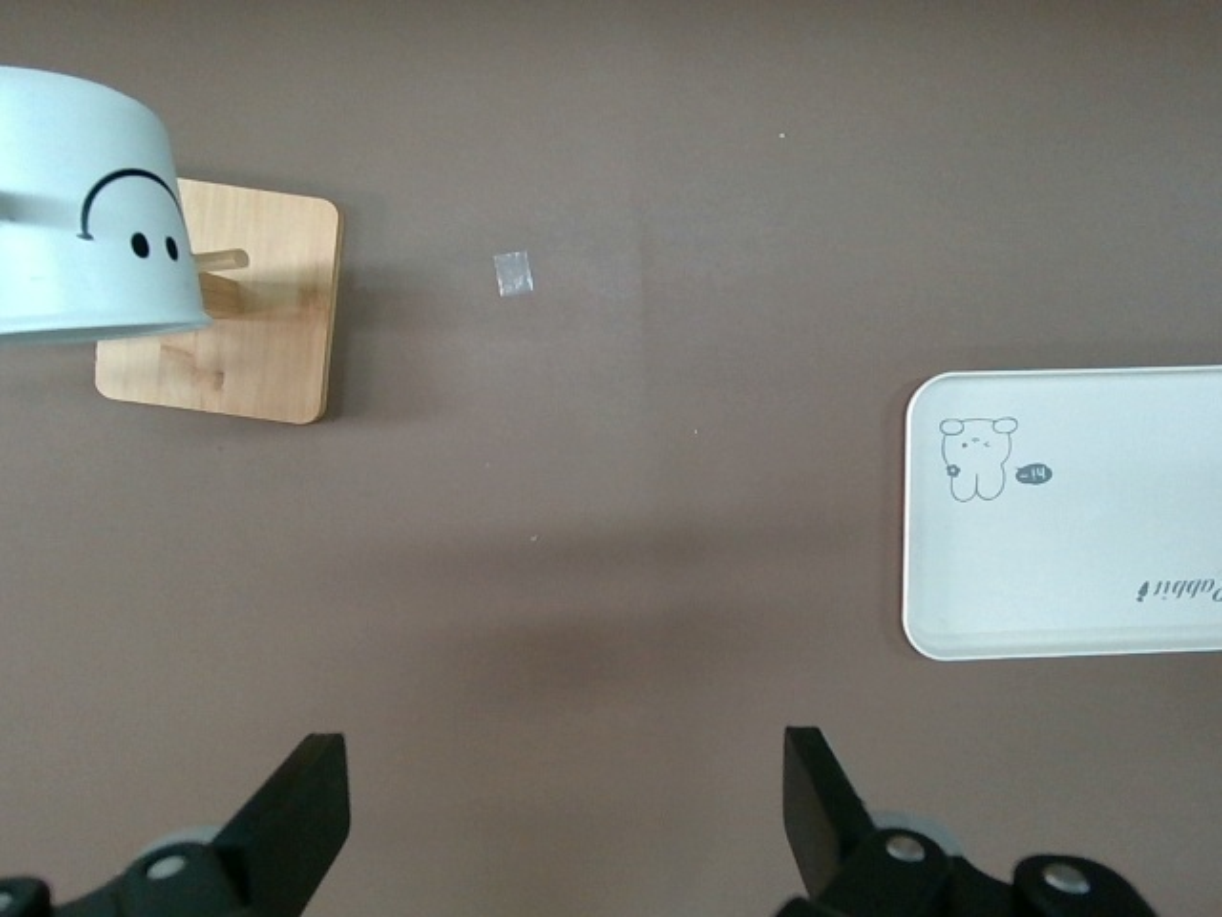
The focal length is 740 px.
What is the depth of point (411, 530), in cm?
55.1
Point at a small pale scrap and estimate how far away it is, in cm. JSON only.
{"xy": [516, 281], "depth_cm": 53.4}
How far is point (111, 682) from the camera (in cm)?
55.8
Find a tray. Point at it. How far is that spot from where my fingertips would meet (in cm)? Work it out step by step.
Where the fingertips would meet: at (570, 746), depth ≈ 16.4 cm
Tray: at (1062, 491), depth ≈ 55.7 cm
Forward = object depth - fingertip depth = 55.7 - 16.4 = 39.3 cm
Right of the fingertips ≈ 34.8 cm
Down from the fingertips ≈ -4.3 cm
Total distance = sqrt(forward^2 + right^2 + down^2) = sqrt(39.3^2 + 34.8^2 + (-4.3)^2) = 52.7 cm
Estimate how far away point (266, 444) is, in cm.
54.2
